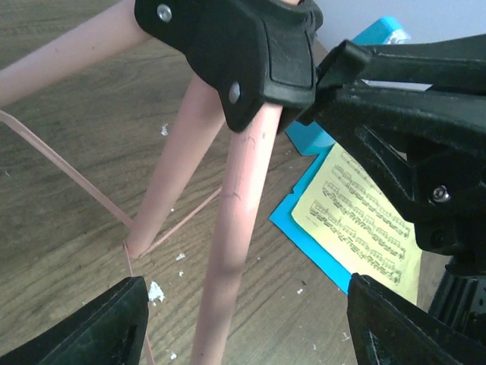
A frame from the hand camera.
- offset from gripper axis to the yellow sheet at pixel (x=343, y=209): 5.8 inches right; 6.0 inches down
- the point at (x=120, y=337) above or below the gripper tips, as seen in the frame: below
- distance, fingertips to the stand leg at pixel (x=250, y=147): 1.8 inches
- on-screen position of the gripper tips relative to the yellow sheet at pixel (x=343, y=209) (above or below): below
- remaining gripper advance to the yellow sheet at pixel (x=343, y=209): 12.7 inches
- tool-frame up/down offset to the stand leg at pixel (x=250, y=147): 1.7 inches up
